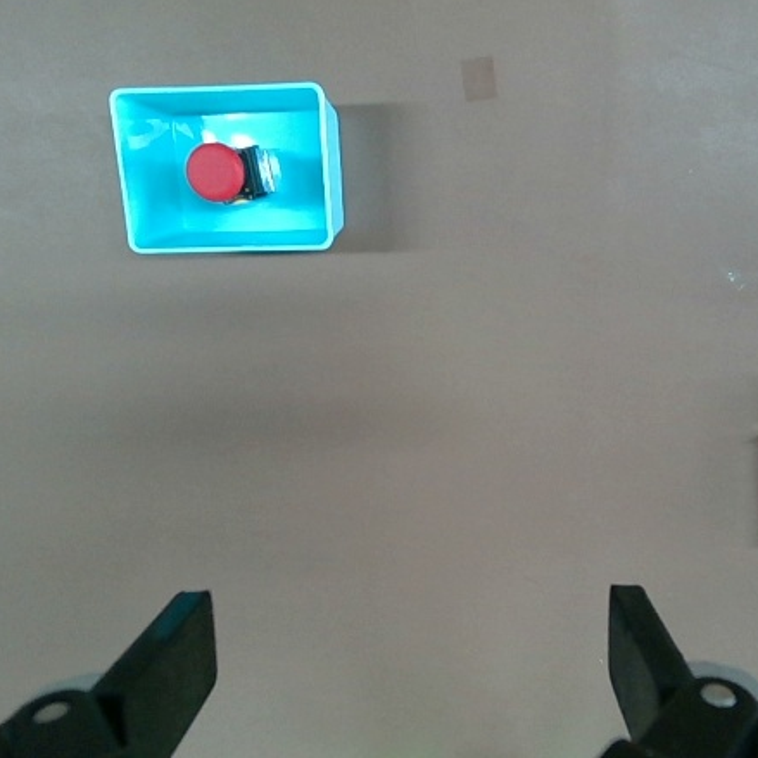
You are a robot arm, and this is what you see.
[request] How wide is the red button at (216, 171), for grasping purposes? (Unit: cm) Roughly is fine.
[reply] 4
